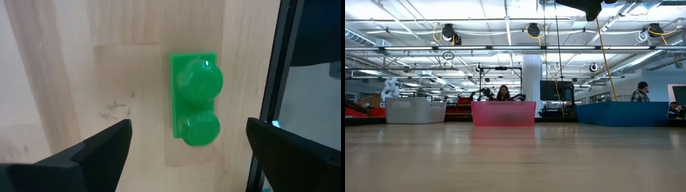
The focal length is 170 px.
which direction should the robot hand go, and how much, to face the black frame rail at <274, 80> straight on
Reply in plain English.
In the plane normal to the approach direction, the tool must move to align with the black frame rail at <274, 80> by 0.086 meters to the right and 0.016 meters up.

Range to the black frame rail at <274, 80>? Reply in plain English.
The distance from the camera to the black frame rail at <274, 80> is 0.161 meters.

